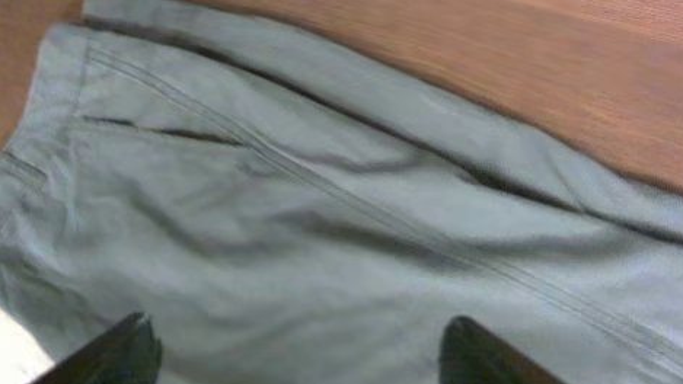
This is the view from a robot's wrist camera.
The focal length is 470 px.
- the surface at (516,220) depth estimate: 31 centimeters
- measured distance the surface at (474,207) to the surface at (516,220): 3 centimeters
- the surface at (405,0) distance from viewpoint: 35 centimeters
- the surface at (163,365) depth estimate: 32 centimeters
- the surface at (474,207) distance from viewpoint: 31 centimeters
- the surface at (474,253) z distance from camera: 31 centimeters
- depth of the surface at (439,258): 32 centimeters
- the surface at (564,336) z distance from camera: 32 centimeters
